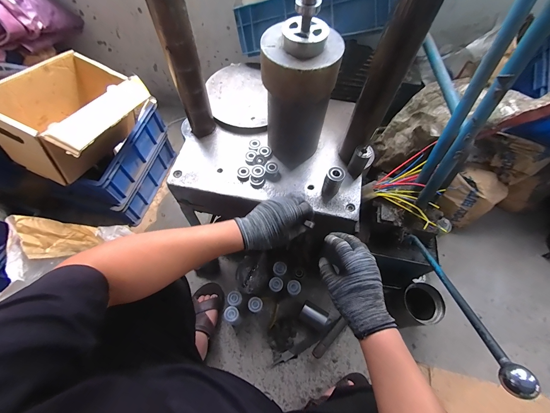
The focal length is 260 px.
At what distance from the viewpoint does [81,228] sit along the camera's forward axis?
2.729 ft

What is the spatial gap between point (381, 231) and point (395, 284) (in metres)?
0.302

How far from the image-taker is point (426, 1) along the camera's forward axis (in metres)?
0.345

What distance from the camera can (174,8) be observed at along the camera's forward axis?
43.2cm

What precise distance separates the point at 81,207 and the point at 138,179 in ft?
0.876

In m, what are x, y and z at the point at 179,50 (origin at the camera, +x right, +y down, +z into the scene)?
(-0.179, -0.294, 0.486)

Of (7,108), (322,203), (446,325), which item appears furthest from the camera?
(446,325)

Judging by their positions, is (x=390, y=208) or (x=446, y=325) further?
(x=446, y=325)

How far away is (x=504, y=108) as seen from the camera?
0.595 metres

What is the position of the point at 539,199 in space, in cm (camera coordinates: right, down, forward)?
(103.5, -2.8, 100.9)

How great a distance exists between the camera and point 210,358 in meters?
0.827

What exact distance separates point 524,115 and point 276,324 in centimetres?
86.4

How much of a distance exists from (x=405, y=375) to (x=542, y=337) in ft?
3.099

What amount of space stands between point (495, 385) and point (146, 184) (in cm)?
131.6

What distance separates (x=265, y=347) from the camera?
0.841m

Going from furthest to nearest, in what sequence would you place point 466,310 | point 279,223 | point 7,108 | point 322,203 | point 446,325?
point 446,325 → point 7,108 → point 322,203 → point 279,223 → point 466,310

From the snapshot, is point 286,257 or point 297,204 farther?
point 286,257

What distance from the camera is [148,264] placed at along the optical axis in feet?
1.322

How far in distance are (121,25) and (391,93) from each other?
3.893 ft

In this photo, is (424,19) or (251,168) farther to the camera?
(251,168)

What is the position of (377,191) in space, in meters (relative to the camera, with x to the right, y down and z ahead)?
(0.274, -0.040, 0.686)

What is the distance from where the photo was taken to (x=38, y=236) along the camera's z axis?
728 millimetres

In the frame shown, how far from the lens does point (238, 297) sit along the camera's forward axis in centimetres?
80.2
